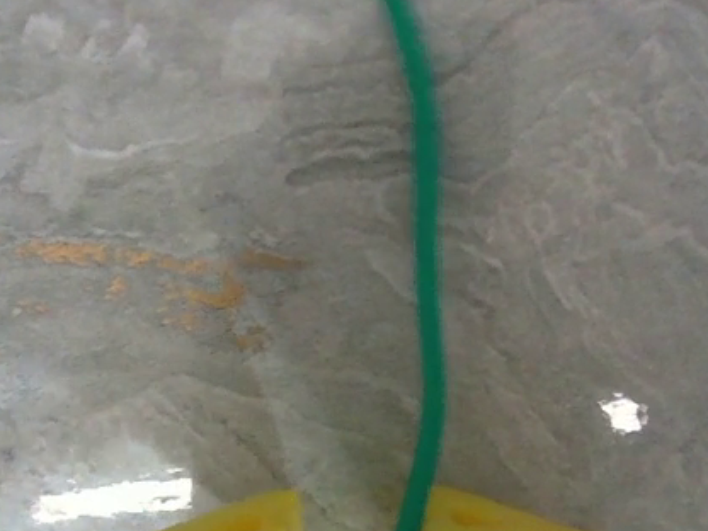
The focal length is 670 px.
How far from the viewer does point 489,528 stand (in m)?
0.077

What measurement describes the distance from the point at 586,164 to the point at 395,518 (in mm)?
55

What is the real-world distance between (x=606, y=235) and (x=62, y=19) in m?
0.073

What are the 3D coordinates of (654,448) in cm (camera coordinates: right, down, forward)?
(4.1, 2.5, 9.0)

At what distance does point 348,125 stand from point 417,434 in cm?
4.3

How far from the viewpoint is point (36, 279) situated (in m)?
0.089

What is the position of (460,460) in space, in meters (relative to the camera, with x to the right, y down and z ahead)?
(0.015, 0.027, 0.092)

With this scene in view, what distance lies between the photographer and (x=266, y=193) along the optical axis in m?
0.085

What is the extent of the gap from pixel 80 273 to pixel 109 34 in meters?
0.031

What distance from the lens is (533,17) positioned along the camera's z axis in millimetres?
79

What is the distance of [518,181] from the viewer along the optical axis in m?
0.083

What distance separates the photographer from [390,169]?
0.274ft

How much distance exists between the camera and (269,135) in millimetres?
83

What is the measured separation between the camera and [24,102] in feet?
0.275

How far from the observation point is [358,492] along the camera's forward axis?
0.307ft

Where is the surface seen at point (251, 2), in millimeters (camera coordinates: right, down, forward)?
(-12, -32, 80)
